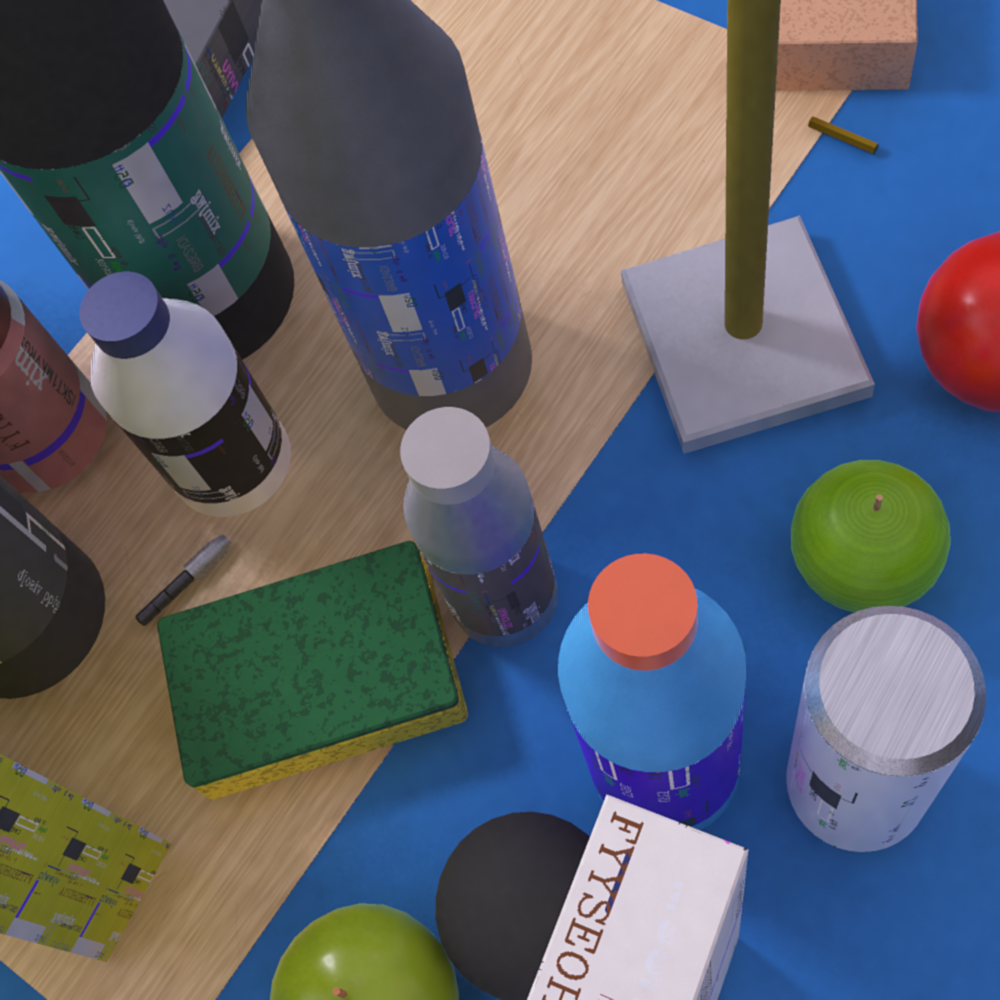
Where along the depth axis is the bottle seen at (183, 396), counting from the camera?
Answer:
roughly 21.2 in
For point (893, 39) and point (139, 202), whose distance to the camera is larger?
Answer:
point (893, 39)
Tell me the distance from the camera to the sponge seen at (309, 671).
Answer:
roughly 21.9 in
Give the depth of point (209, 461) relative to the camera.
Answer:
roughly 22.7 in
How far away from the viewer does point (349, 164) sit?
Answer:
roughly 17.8 in
